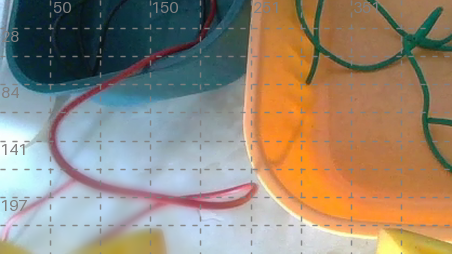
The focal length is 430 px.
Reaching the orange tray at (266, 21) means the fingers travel 0.1 cm to the left, 1.2 cm up and 13.3 cm forward.
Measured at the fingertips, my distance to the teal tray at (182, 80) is 15.9 cm.
